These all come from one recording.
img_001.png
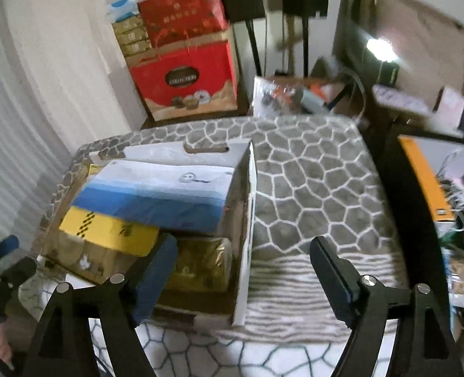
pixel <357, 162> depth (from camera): 10 inches
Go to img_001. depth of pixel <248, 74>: 38 inches
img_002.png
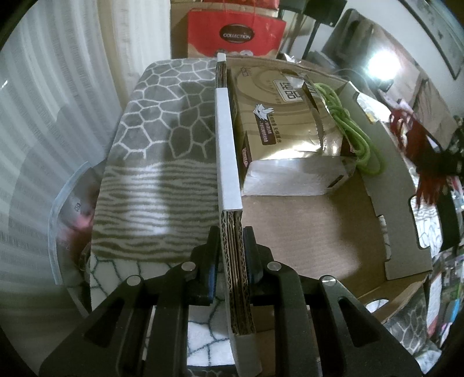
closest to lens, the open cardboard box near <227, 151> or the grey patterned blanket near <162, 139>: the open cardboard box
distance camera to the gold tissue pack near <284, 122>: 4 inches
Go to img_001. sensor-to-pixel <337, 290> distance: 3 inches
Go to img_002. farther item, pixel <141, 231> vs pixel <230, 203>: pixel <141, 231>
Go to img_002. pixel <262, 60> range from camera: 6 inches
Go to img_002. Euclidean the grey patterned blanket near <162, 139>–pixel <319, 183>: 6 inches
